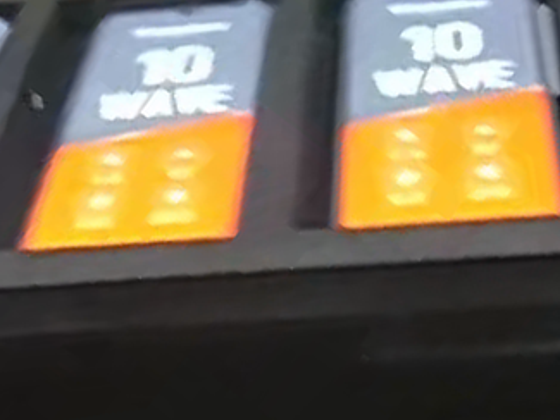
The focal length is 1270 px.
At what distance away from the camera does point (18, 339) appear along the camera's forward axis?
0.43 m

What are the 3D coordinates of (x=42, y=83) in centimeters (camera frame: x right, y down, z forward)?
(-9.9, -5.3, 53.6)

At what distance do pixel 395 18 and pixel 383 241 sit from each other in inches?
6.07

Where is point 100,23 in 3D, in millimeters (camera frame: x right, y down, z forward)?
(-78, -82, 561)

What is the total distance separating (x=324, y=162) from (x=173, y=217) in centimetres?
5.9

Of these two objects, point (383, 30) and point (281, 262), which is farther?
point (383, 30)

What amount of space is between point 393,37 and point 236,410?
0.16m

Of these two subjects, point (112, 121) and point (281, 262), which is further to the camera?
point (112, 121)

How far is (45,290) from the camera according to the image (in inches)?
16.31

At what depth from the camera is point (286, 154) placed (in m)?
0.46

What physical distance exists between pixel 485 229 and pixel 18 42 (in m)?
0.25

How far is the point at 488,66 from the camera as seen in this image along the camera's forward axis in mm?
495

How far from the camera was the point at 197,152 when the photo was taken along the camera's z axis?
18.66 inches

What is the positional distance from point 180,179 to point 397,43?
0.11 metres

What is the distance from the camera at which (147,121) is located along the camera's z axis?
497 millimetres

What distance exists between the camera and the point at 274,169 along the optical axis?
0.46 meters

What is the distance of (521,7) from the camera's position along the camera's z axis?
52.8 centimetres

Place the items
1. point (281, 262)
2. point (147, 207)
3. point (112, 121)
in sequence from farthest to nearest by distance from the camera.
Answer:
point (112, 121)
point (147, 207)
point (281, 262)

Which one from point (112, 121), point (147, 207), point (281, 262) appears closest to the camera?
point (281, 262)

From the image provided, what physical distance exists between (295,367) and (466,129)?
0.349ft

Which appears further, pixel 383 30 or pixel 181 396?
pixel 383 30

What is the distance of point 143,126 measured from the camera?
0.49 m

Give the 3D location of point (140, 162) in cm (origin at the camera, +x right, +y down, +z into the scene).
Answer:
(-5.2, -1.8, 47.4)
